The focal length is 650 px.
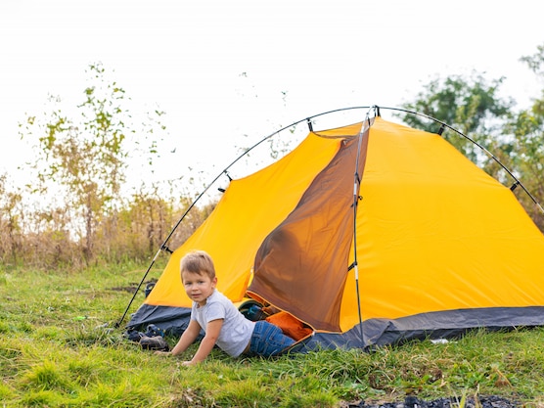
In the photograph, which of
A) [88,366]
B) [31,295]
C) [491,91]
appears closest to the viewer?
[88,366]

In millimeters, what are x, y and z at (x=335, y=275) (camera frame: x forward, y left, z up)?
(4453, -431, -488)

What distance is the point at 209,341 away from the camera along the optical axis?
4048 mm

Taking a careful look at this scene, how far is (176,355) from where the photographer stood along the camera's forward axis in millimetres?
4300

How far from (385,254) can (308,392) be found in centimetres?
160

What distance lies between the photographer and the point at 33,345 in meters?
3.91

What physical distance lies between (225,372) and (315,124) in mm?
2955

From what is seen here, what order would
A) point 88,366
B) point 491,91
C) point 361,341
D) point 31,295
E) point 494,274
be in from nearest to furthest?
point 88,366 → point 361,341 → point 494,274 → point 31,295 → point 491,91

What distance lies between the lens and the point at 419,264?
4762 millimetres

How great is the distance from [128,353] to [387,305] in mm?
1788

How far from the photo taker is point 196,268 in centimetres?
411

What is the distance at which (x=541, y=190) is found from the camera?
1067 centimetres

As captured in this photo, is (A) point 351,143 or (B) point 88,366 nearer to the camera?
(B) point 88,366

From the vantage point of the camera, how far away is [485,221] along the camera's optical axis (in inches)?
204

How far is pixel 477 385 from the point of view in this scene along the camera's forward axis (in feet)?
11.4

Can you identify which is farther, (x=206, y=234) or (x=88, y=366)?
(x=206, y=234)

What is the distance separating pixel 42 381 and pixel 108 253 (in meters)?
5.93

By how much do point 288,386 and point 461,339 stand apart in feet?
5.67

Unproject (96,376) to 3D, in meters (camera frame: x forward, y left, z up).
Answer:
(3.42, 0.92, -0.91)

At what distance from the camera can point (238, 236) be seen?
5.31 meters

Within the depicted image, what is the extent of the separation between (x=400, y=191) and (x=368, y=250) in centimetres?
60

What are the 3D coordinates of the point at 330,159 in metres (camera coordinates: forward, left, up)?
(5.23, -0.47, 0.35)

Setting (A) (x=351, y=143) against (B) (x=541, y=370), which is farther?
(A) (x=351, y=143)
